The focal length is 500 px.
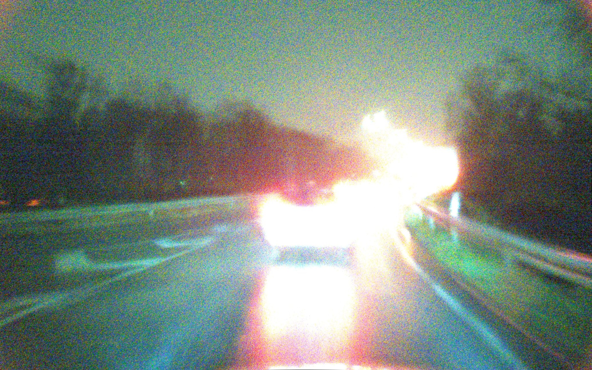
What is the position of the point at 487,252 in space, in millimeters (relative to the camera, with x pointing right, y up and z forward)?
(4176, -1495, 11167)

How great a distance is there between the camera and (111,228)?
18187mm

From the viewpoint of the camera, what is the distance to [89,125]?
4758cm

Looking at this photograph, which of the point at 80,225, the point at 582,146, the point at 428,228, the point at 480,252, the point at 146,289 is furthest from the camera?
the point at 80,225

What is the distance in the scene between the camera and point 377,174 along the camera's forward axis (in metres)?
77.3

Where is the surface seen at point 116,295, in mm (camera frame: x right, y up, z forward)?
(-2517, -1477, 6785)

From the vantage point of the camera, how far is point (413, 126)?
59516mm

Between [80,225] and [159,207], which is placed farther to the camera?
[159,207]

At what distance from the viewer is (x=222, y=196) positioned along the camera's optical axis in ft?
93.8

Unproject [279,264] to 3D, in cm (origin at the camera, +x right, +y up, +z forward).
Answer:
(-41, -152, 966)

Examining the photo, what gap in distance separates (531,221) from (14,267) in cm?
1082

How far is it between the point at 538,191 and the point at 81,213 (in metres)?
15.0

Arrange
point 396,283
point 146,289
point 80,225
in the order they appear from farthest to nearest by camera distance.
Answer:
point 80,225 → point 396,283 → point 146,289

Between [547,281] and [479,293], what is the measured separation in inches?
59.8

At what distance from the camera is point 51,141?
1801 inches

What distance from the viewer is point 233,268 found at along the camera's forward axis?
9050 millimetres

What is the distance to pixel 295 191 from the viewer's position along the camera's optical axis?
10.1 meters

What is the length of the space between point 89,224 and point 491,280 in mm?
15165

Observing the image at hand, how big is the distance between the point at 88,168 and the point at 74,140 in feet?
9.09

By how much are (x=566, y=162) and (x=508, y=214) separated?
3.12 meters

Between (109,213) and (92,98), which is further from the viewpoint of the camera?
(92,98)

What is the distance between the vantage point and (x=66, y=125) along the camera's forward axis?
153ft

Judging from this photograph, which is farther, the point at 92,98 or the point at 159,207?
the point at 92,98
